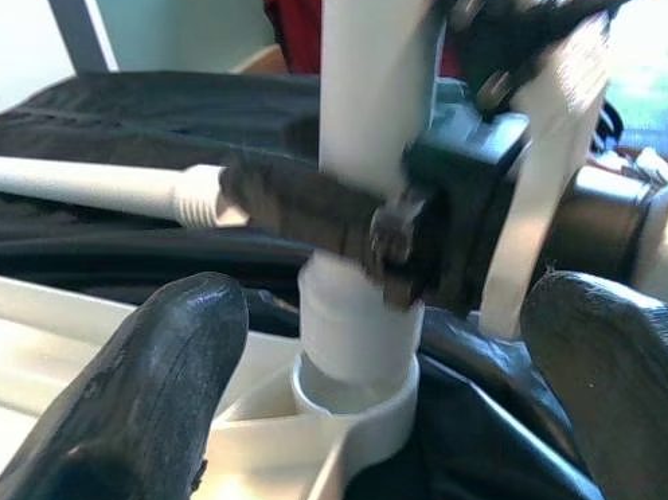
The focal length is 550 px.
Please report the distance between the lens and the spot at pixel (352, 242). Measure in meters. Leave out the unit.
0.173
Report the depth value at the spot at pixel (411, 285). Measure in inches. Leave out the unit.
6.3
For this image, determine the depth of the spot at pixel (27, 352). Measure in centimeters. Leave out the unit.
31.4
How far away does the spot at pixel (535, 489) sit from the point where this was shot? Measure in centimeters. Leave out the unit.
21.7
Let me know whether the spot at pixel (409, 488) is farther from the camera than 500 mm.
No
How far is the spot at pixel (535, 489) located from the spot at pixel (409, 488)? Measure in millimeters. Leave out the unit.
53
